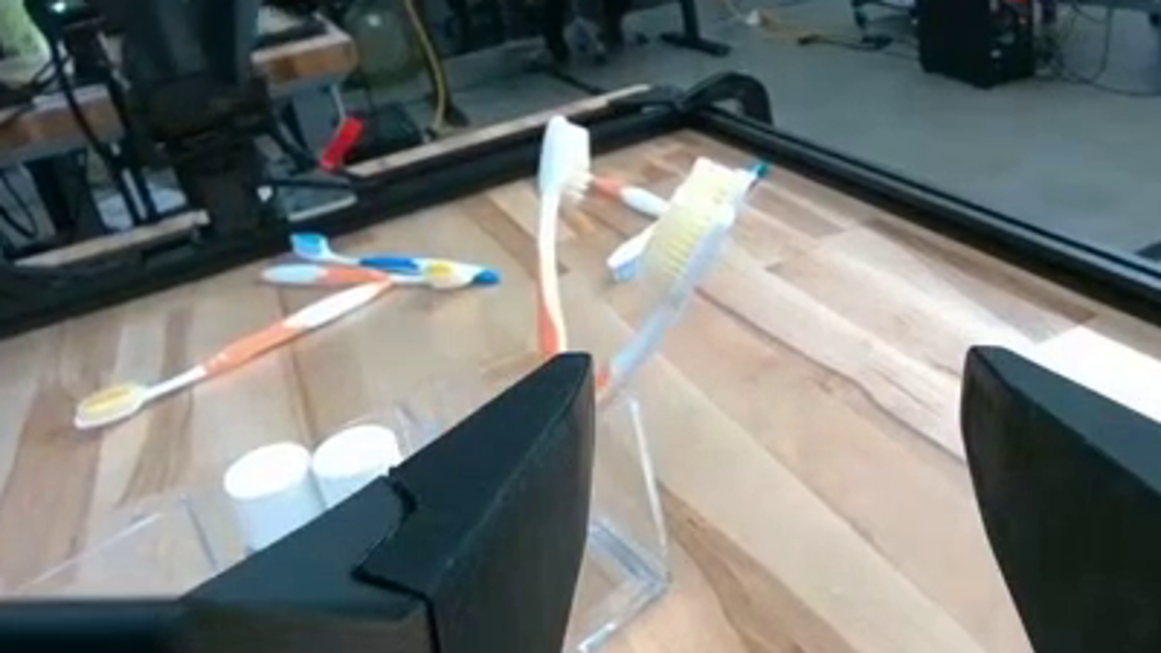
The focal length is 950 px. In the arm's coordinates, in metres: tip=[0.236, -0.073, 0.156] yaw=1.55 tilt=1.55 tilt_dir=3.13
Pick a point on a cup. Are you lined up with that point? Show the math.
Cup: pixel (616, 564)
Going straight down, the gripper lands: below the picture
Error right in the picture ≈ -0.075 m
Error up in the picture ≈ 0.175 m
Picture right, in the arm's axes = (cos(yaw), sin(yaw)) = (cos(1.55), sin(1.55)) = (0.021, 1.000)
Picture up, in the arm's axes = (-sin(yaw), cos(yaw)) = (-1.000, 0.021)
Move = error right * picture right + error up * picture up = -0.075 * (0.021, 1.000) + 0.175 * (-1.000, 0.021) = (-0.177, -0.071) m
Target = tip + move = (0.236, -0.073) + (-0.177, -0.071) = (0.059, -0.144) m
Length of the move = sqrt((-0.177)^2 + (-0.071)^2) = 0.191 m
Lined up (within 0.02 m)? 0.191 >= 0.02, so no
